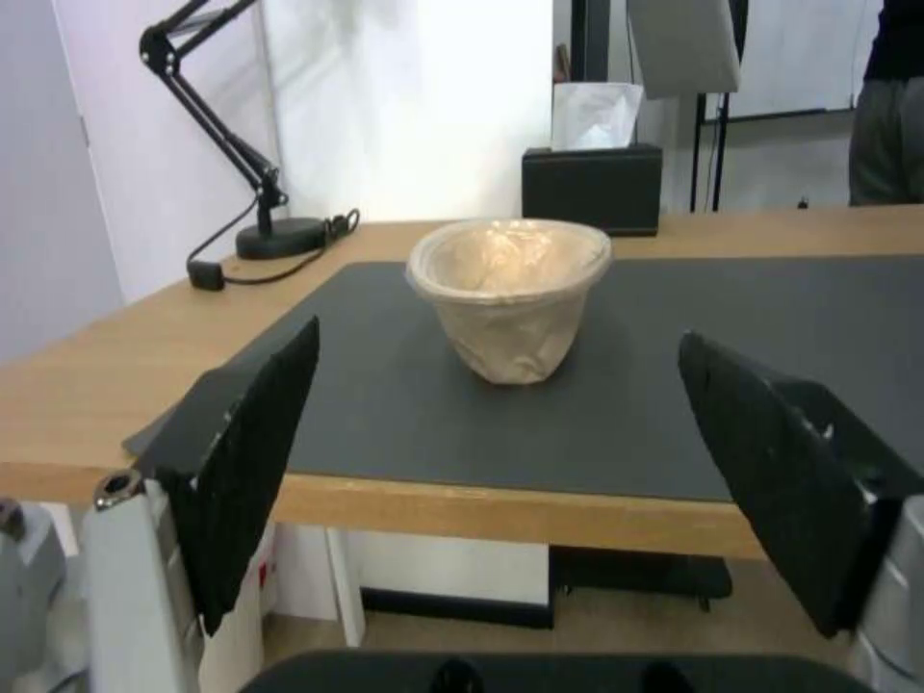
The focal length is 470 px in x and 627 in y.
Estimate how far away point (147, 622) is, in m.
0.060
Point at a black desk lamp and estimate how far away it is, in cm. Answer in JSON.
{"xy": [284, 237], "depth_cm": 71.7}
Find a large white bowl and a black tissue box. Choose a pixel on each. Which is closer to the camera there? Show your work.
Large white bowl: pixel (485, 301), depth ≈ 27.2 cm
Black tissue box: pixel (604, 189), depth ≈ 67.3 cm
Depths: 27.2 < 67.3
Closer: large white bowl
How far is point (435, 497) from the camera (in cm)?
26.7
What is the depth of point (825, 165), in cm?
259.4
